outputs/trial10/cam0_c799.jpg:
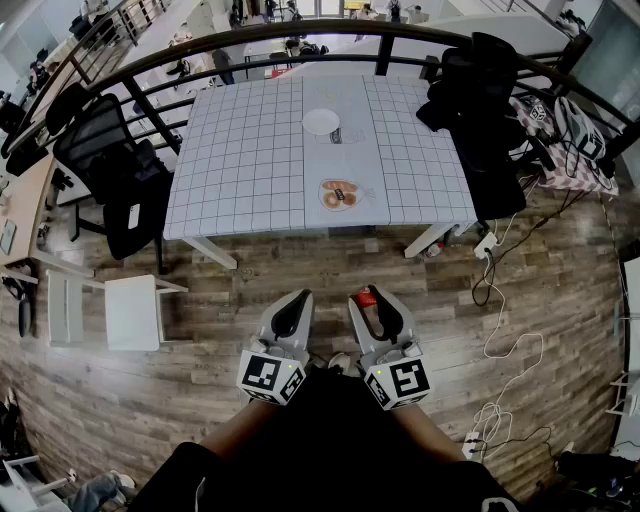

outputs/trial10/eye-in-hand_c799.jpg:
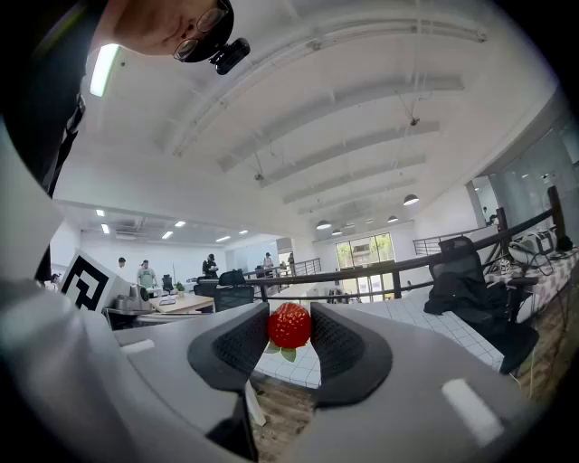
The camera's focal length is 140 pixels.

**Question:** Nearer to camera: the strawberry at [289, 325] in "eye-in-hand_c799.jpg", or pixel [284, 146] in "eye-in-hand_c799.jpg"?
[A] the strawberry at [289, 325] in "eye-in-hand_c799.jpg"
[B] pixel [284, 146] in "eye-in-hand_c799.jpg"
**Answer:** A

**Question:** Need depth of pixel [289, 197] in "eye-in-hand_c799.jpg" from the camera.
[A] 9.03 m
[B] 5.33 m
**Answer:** B

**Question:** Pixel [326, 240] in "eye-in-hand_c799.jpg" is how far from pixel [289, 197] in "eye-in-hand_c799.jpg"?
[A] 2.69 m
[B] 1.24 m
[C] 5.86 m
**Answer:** A

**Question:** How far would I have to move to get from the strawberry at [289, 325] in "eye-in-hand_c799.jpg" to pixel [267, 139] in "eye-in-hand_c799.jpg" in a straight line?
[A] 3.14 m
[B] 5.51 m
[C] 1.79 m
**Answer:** A

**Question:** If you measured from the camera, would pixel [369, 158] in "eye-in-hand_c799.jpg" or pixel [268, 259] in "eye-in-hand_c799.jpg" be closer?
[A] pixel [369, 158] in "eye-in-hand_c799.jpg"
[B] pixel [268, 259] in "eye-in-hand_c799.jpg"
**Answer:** A

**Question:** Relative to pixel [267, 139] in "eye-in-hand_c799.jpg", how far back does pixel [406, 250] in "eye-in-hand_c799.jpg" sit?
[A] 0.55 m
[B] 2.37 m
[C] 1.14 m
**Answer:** B

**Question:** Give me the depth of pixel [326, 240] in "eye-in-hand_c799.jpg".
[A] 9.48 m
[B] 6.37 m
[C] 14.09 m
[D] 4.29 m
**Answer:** B

